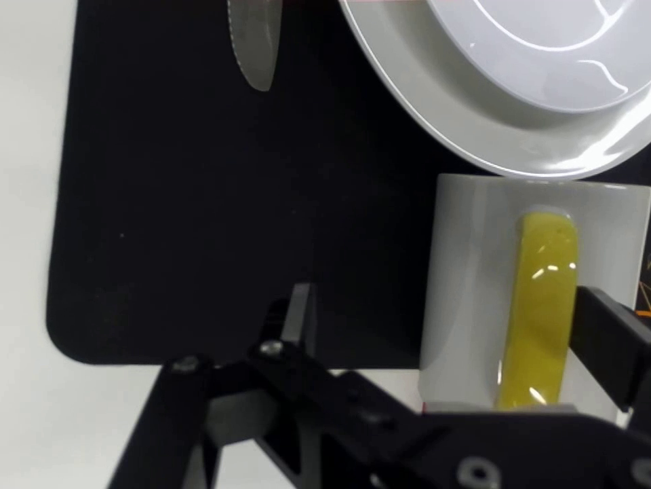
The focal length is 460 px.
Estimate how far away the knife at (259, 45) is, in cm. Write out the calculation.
True span ≈ 1.8 cm
Edges: (232, 45), (278, 45)
Span in the image = 278 − 232 = 46 px
Depth = focal length × true span ÷ span in the image = 460 × 1.8 ÷ 46 = 18.0 cm
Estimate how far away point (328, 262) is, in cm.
21.0
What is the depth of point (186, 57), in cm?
17.3
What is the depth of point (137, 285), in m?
0.181
